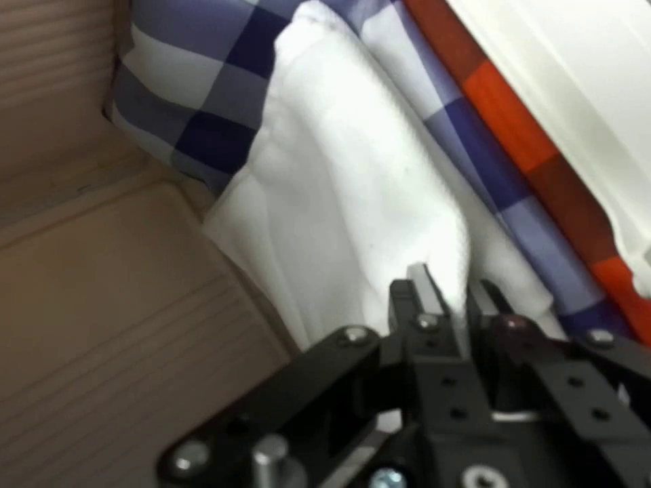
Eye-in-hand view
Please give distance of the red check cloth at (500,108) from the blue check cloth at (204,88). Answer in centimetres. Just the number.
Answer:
14.7
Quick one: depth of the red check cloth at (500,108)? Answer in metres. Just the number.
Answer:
0.173
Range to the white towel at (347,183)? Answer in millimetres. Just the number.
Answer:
198
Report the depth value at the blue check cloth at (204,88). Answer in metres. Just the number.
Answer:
0.250
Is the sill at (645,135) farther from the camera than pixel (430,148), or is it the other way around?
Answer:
pixel (430,148)
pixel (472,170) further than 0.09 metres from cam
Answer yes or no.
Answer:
Yes
